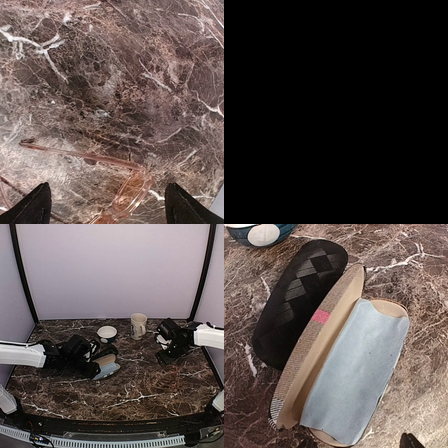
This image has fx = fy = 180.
- sideways alignment to the open striped case at (350, 379) (m): left: 0.008
- the open striped case at (350, 379) forward distance from tips along the approach axis (m): 0.083
